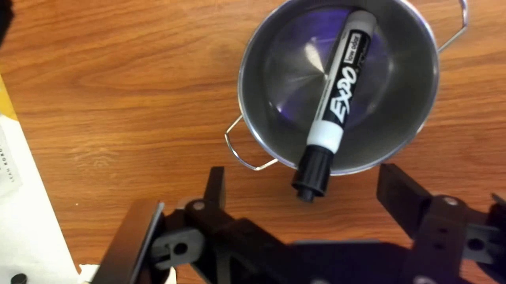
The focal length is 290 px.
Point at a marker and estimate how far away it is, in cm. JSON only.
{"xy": [310, 182], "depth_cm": 14.2}
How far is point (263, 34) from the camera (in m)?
0.16
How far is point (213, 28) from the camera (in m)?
0.22
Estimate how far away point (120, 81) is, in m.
0.25
